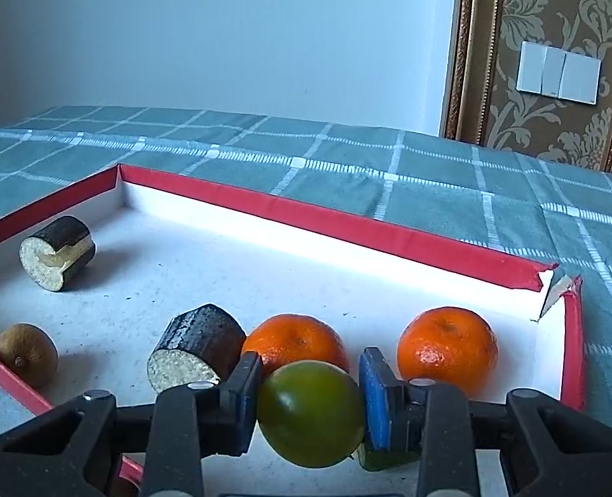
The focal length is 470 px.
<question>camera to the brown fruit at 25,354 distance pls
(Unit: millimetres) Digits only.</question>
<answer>175</answer>
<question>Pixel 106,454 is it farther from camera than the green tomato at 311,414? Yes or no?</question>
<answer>no</answer>
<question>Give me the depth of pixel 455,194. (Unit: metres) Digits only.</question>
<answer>0.421</answer>
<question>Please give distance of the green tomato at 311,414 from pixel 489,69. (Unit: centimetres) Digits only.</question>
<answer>76.5</answer>
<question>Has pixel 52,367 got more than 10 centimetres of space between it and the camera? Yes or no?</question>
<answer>yes</answer>
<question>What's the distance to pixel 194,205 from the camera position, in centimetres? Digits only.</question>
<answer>32.5</answer>
